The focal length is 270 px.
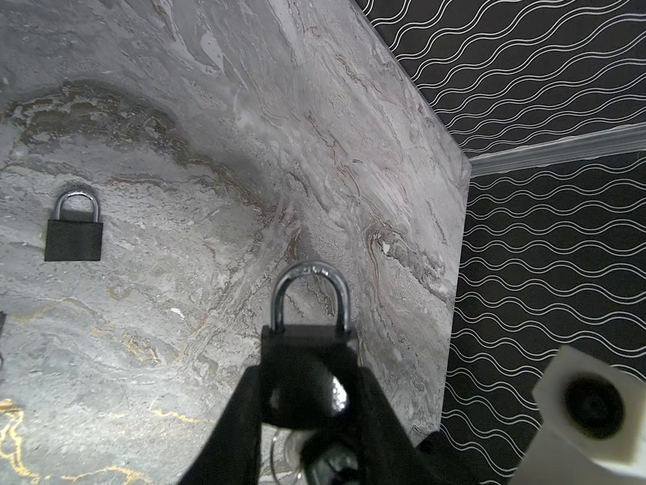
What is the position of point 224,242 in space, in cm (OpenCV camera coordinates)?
(-10.4, -0.1, 27.8)

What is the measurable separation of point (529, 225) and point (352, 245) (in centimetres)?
48.1

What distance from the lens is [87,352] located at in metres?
0.207

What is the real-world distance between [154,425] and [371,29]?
0.570m

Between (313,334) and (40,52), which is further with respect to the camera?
(40,52)

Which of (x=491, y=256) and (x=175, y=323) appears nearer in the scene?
(x=175, y=323)

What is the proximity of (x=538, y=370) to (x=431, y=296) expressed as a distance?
22.7 cm

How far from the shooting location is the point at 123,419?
22.5cm

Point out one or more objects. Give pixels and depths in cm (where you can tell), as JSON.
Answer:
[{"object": "key ring", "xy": [282, 451]}, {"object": "padlock", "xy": [310, 348], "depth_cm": 8.8}]

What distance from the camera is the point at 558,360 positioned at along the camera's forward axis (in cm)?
12.7

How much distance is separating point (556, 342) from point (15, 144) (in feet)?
2.588

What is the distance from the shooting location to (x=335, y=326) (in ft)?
0.309

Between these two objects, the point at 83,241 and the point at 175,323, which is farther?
the point at 175,323

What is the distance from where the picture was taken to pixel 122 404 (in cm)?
22.4

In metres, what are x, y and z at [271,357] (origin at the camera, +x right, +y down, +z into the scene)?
(-0.017, 0.034, 0.087)

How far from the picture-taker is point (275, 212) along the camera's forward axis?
0.319 metres

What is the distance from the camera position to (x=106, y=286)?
21.4 cm

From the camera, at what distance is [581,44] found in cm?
43.3
